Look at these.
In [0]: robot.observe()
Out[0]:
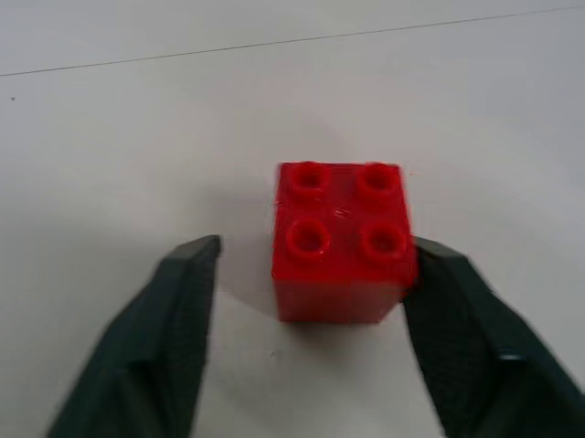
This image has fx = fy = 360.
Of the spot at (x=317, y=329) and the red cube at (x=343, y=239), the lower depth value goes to the red cube at (x=343, y=239).
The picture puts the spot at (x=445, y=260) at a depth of 3.0 inches.
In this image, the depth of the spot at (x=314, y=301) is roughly 3.5 inches.
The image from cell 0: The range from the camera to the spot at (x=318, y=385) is 3.8 inches.
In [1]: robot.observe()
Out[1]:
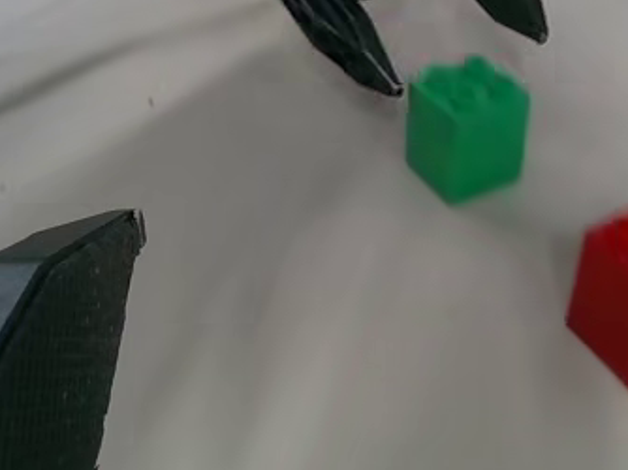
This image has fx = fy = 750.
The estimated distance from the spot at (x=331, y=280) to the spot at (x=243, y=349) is 1.4 inches.
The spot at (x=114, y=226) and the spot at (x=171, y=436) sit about 4.4 inches from each other.
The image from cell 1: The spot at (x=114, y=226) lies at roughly 3.8 inches from the camera.
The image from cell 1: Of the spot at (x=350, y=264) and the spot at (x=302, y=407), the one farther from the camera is the spot at (x=350, y=264).
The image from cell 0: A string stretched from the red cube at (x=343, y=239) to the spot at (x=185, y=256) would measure 1.4 inches.
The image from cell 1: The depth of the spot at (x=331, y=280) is 9.1 inches.
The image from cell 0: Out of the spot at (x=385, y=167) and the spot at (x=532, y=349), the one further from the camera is the spot at (x=385, y=167).
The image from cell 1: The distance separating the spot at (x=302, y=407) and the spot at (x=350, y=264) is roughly 2.1 inches.
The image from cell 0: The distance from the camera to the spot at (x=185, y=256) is 3.2 inches.
